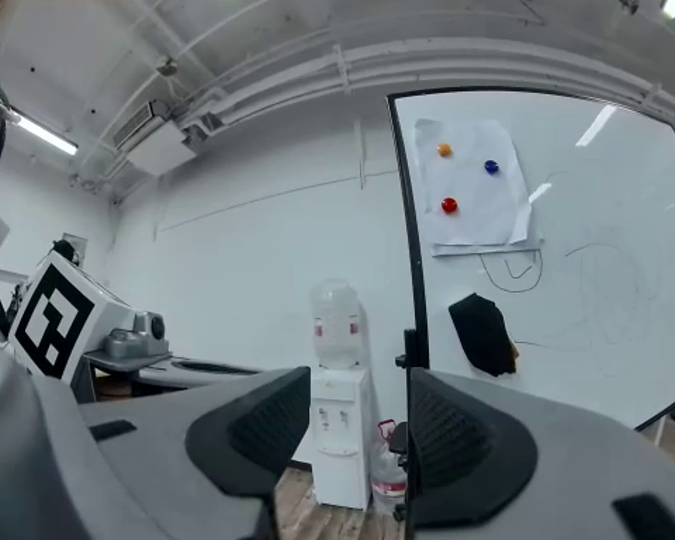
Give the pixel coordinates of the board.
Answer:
(592,286)

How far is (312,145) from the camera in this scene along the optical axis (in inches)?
66.35

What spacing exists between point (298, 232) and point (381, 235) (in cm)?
60.6

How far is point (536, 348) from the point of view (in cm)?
26.5

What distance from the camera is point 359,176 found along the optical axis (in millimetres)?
1486

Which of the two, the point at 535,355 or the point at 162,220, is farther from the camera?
the point at 162,220

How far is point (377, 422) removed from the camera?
43.36 inches

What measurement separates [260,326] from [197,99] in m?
2.255

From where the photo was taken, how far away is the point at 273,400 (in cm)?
7.0

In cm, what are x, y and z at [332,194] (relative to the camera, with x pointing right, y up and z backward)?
(-4.1, 55.7, -152.1)

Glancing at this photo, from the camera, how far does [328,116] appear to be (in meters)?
1.708

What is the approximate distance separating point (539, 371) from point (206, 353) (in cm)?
207.1

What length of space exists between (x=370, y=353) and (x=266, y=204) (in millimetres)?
1394

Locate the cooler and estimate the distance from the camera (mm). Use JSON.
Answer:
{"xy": [339, 435], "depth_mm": 970}

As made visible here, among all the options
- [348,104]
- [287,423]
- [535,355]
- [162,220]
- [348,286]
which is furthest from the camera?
[162,220]

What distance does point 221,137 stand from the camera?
6.983 ft

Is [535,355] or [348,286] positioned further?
[348,286]

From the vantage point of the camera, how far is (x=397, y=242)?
4.288ft

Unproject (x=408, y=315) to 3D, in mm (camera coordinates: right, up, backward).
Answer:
(419, -274, -1204)
